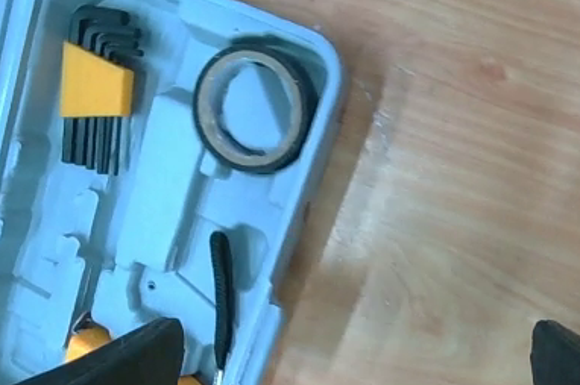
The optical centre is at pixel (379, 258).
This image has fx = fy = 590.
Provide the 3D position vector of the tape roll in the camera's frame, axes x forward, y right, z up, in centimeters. (19.9, -5.4, 6.3)
